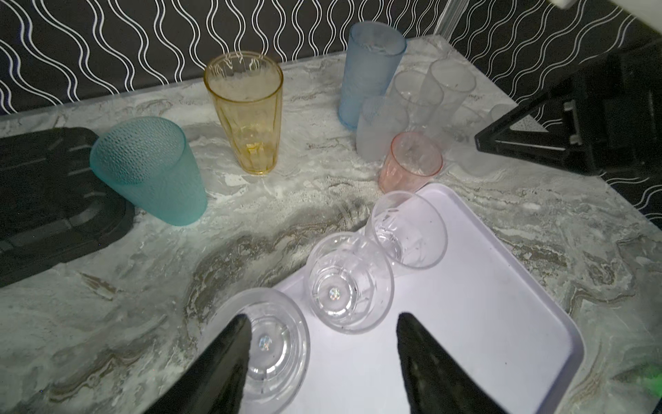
Sweeping sideways from the photo's centre, which direction gets you to the tray at [479, 302] before you hit the edge, right or left? Right.
When the gripper slides sideways to push the teal tumbler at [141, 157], which side of the gripper trails, left or right, from the camera's view? Right.
